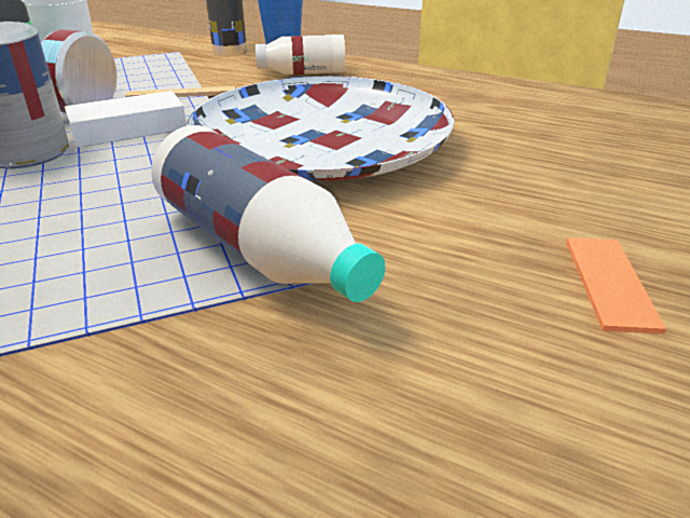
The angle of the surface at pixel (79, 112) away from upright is 90°.
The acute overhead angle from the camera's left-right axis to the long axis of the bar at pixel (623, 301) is 84°.
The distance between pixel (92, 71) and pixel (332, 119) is 26 centimetres.
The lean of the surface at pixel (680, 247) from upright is 90°.
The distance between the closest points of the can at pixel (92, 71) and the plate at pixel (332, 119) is 13 centimetres.
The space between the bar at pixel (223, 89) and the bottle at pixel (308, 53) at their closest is 6 centimetres.
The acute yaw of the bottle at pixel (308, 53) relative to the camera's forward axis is 85°.
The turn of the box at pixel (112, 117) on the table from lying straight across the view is 26°.
